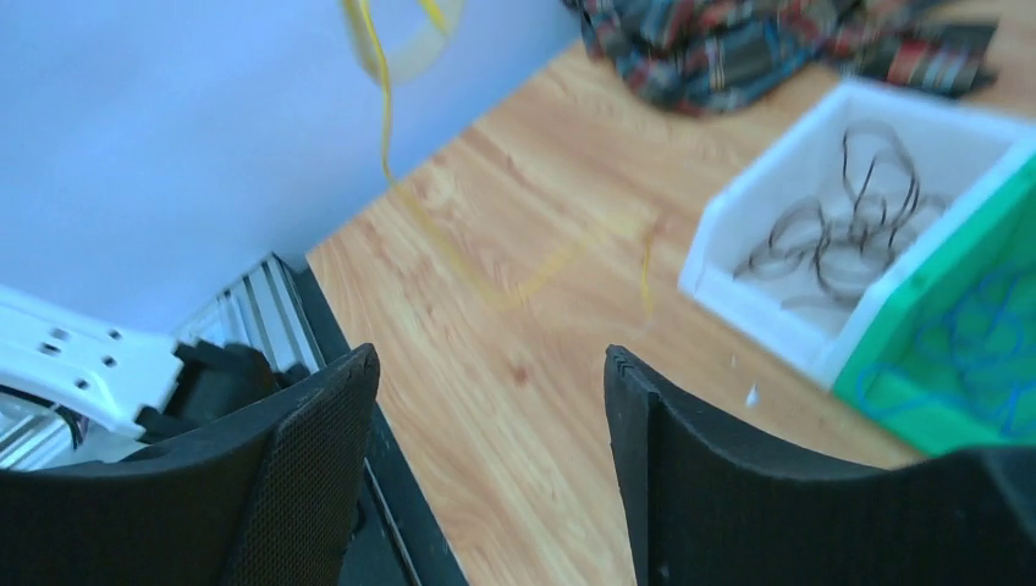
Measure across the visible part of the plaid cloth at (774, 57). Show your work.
Actual size ≈ 36.5 cm
Edge pixels: (593, 57), (984, 57)
Size in the image = 984 - 593 = 391 px
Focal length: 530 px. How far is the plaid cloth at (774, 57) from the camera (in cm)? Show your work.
Distance from the camera = focal length · actual size / size in the image = 530 · 36.5 / 391 = 49.5 cm
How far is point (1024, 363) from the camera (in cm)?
29.6
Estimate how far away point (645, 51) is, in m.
0.565
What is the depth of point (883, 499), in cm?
4.2
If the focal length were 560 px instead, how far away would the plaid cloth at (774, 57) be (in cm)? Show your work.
Distance from the camera = focal length · actual size / size in the image = 560 · 36.5 / 391 = 52.3 cm
